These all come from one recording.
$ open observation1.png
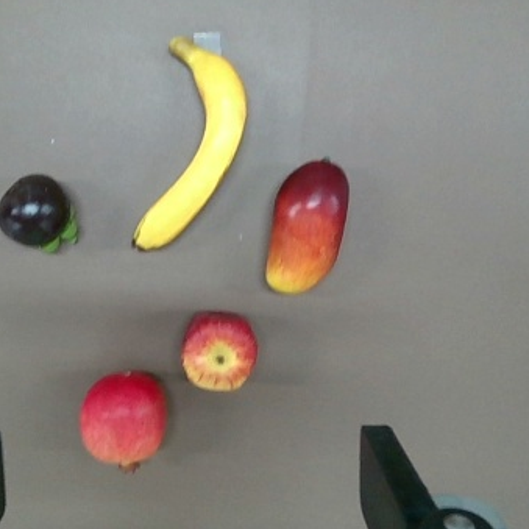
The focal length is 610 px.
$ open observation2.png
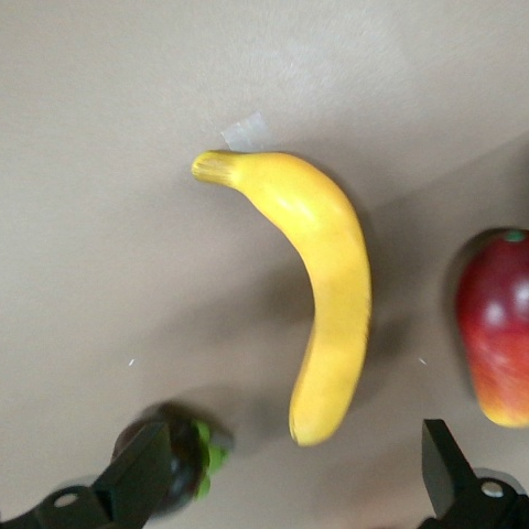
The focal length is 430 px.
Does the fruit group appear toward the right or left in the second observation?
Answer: right
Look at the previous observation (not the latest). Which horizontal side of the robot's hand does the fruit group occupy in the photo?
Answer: left
